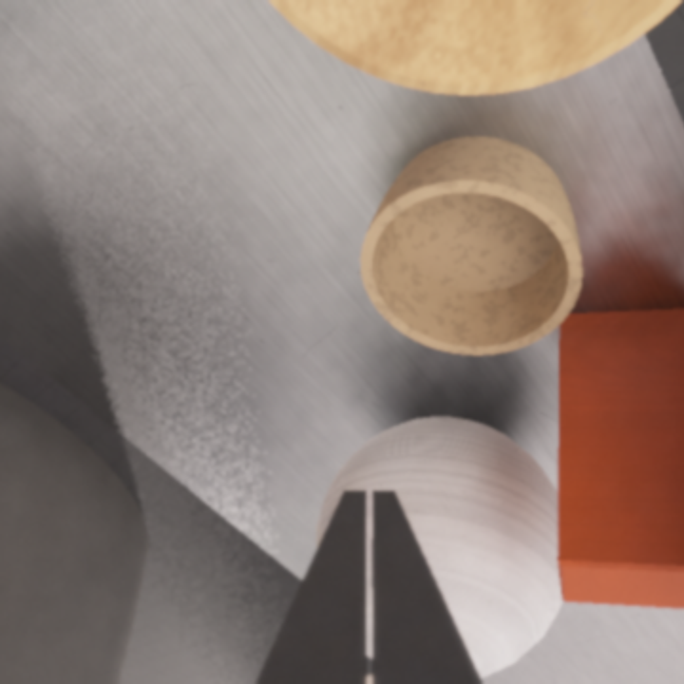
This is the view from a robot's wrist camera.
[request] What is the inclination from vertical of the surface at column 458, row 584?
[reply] 41°.
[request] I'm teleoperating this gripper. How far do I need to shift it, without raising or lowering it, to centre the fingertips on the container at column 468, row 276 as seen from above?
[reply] 1.0 cm.
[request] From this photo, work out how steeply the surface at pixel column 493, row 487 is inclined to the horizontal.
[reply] 89°.
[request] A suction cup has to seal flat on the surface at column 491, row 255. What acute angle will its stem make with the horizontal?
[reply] 90°.
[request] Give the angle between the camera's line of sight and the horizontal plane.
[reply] 44°.
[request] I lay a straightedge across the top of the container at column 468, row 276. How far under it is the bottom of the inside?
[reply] 1.9 cm.
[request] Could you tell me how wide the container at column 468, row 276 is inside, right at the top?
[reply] 4.3 cm.
